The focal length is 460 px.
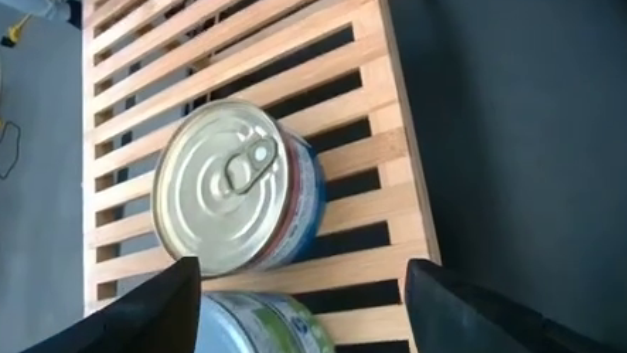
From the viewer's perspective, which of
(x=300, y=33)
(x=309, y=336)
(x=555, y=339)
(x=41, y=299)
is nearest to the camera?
(x=555, y=339)

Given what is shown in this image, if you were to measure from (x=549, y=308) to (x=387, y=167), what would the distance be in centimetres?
19.1

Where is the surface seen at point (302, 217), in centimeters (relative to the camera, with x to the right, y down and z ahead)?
(-0.6, 1.9, 21.3)

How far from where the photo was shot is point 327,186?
23.9 cm

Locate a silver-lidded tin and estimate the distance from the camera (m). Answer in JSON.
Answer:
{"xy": [232, 187], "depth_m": 0.216}

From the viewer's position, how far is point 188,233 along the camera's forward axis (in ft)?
0.724

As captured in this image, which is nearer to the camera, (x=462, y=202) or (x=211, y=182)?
(x=211, y=182)

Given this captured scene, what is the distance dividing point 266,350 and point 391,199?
0.091 metres

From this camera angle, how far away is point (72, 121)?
2.079m

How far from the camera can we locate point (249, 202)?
21.0cm

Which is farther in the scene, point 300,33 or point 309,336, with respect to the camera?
point 300,33

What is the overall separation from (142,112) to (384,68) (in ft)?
0.590

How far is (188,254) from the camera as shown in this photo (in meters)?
0.217

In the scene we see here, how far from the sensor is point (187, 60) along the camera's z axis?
30.6 cm

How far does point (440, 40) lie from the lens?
15.96 inches

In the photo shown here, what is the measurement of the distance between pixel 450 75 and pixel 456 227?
0.412ft

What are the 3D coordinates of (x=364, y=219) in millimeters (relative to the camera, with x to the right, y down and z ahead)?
(24, 21, 223)

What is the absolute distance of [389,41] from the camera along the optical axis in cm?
23.9
